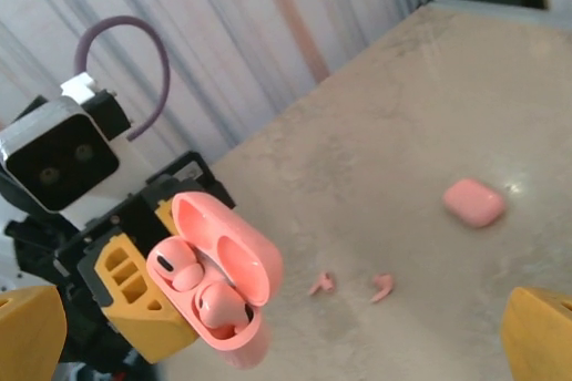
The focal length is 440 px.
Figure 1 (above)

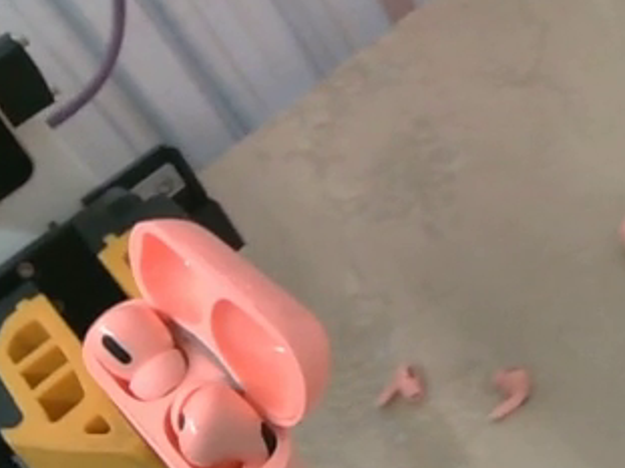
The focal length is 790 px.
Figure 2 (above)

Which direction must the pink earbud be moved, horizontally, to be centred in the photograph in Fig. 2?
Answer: Right
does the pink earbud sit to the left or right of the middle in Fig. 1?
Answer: Left
